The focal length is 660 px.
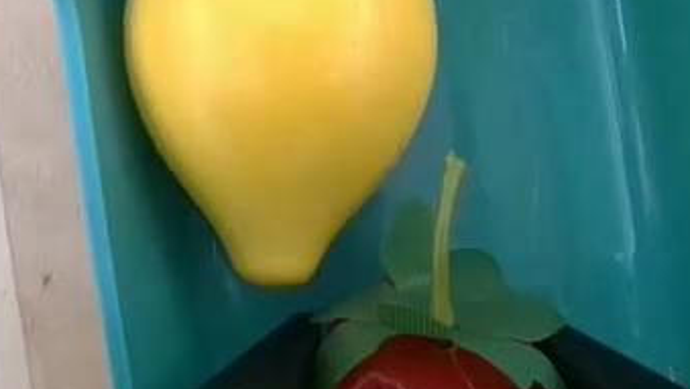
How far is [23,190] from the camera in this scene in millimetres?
113

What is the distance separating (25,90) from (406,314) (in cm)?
7.5

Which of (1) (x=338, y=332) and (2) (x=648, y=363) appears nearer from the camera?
(1) (x=338, y=332)

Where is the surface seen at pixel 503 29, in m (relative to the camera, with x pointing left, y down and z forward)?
(-0.029, -0.030, 0.120)

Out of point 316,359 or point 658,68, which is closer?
point 316,359

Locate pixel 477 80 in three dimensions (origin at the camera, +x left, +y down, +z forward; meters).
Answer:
(-0.024, -0.020, 0.119)

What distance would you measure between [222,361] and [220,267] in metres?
0.02

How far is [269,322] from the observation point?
0.11 m

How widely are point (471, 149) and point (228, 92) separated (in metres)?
0.05

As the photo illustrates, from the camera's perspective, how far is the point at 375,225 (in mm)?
115

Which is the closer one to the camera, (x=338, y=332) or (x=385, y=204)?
(x=338, y=332)

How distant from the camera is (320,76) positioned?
0.09m

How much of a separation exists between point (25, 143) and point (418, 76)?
0.223ft

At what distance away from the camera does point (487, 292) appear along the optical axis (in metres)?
0.10

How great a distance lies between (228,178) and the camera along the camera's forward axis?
3.47 inches

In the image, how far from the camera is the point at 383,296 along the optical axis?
96mm

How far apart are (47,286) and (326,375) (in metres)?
0.05

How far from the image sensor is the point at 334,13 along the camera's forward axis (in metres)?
0.09

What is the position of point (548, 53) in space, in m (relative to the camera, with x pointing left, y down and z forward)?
(-0.037, -0.026, 0.121)

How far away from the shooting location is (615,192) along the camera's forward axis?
12.0 cm
